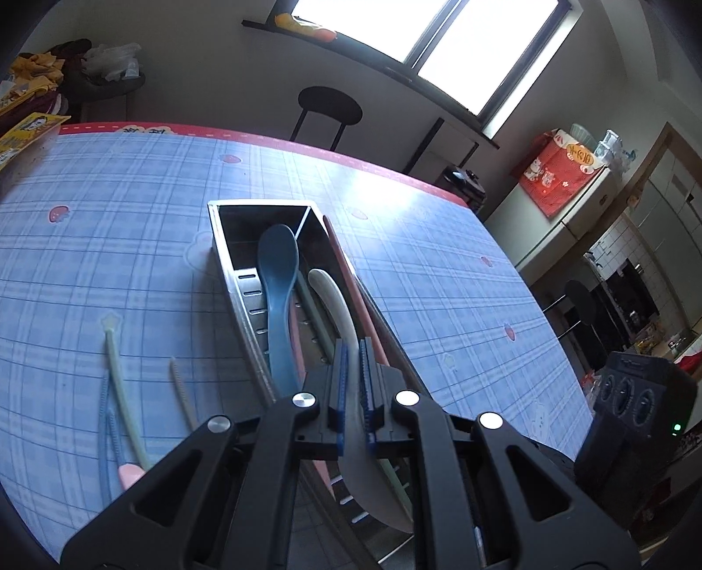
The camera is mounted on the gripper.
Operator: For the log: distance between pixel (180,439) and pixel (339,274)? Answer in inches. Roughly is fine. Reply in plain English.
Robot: I get 6in.
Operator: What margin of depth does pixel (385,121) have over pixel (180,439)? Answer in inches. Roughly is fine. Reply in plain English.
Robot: Depth difference is 40in.
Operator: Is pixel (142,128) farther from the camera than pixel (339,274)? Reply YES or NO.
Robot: YES
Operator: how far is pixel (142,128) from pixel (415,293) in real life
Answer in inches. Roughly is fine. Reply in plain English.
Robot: Straight line: 17in.
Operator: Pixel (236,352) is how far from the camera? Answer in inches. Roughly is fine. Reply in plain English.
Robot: The camera is 6in from pixel (236,352).
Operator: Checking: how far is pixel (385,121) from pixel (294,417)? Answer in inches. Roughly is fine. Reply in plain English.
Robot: Roughly 53in in a straight line.
